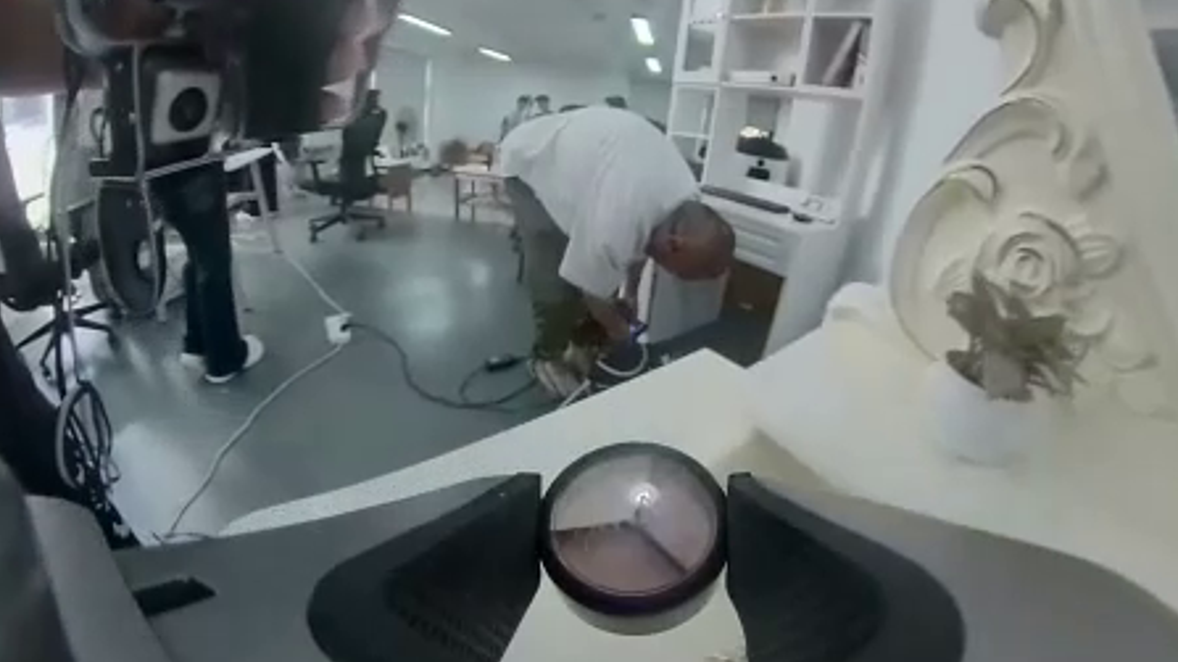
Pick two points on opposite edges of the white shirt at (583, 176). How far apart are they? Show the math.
True span: about 47.2 cm
Endpoints: (530, 123), (647, 240)
Span in pixels = sqrt((647 - 530)^2 + (240 - 123)^2) = 165 px
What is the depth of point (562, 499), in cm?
9.2
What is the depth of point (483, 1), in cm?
337.4
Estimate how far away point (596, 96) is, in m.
4.68
